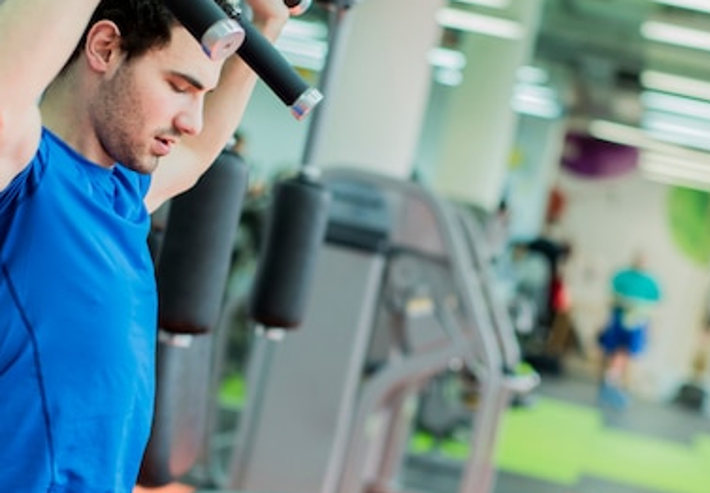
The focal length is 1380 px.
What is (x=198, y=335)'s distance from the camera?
217cm

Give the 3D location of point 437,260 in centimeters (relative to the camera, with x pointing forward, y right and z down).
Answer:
(486, 29, 5)

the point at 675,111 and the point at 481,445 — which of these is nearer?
the point at 481,445

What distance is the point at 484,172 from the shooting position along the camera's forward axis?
450 inches

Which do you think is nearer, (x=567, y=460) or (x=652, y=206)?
(x=567, y=460)

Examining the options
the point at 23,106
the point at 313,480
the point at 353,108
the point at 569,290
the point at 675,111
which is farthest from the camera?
the point at 569,290

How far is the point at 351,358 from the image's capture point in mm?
4674

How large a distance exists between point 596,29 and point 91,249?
12.8 metres

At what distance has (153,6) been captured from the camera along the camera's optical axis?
5.09ft

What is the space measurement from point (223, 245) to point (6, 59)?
840 mm

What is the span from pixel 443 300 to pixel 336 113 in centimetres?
146

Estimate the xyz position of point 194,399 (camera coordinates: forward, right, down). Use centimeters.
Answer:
(217, -25, 24)

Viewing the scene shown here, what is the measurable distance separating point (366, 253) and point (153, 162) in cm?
313

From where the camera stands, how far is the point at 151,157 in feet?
5.17

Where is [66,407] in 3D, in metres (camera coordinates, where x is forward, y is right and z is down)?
(1.51, -0.31, 0.18)

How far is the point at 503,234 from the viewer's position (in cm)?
768

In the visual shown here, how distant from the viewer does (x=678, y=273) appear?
769 inches

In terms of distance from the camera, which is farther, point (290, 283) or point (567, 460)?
point (567, 460)

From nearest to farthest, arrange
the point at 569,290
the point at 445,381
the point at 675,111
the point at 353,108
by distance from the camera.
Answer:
the point at 353,108, the point at 445,381, the point at 675,111, the point at 569,290

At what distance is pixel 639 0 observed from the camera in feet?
41.6

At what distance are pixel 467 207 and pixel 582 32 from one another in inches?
276

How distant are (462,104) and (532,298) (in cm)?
248

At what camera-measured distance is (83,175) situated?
1596 mm
